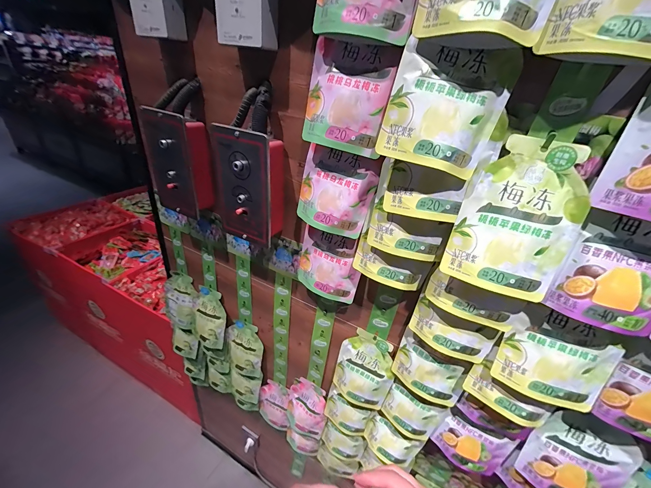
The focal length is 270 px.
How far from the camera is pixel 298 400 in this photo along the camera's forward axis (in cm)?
81.8

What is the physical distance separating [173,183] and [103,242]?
1615 millimetres

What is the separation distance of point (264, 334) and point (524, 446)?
2.055ft

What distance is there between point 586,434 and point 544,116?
1.637ft

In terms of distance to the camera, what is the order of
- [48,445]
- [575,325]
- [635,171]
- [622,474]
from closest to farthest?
[635,171] → [575,325] → [622,474] → [48,445]

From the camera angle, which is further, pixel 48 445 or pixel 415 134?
pixel 48 445

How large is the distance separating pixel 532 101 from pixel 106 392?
8.091 ft

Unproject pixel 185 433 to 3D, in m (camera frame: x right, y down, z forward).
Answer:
(-0.761, 1.030, 1.485)

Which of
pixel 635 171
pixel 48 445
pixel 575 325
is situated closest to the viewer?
pixel 635 171

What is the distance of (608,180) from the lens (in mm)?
302

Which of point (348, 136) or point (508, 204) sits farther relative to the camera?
point (348, 136)

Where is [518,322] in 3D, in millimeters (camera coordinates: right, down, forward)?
(288, 116, 407)

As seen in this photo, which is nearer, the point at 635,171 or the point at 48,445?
the point at 635,171

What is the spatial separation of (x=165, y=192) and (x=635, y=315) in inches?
32.10

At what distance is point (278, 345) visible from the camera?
30.41 inches

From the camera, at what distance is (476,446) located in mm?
533

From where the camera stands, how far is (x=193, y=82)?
1.733 feet

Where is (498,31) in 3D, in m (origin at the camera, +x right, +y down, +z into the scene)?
(0.174, -0.214, 0.275)

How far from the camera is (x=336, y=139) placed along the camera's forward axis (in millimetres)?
398

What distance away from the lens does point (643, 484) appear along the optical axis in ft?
1.44

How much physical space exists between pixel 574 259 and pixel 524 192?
0.11 m

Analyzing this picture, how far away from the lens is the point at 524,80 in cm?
30.8

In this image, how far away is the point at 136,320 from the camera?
1.86 m
